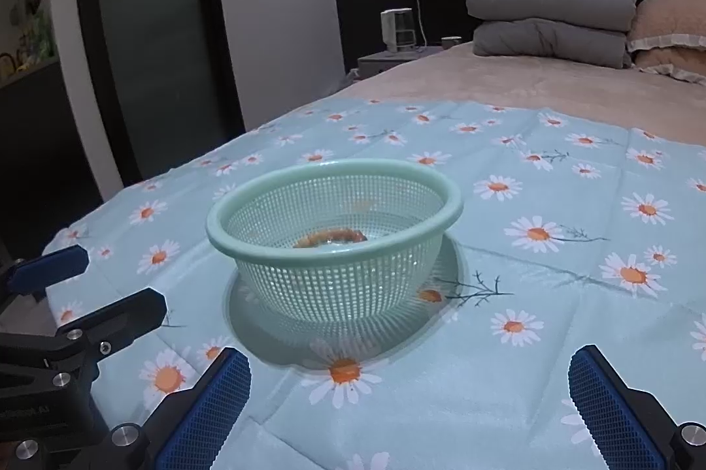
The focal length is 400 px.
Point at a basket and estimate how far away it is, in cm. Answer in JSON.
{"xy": [403, 206], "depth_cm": 39.7}
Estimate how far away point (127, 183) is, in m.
1.404
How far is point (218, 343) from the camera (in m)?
0.297
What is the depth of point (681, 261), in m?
0.323
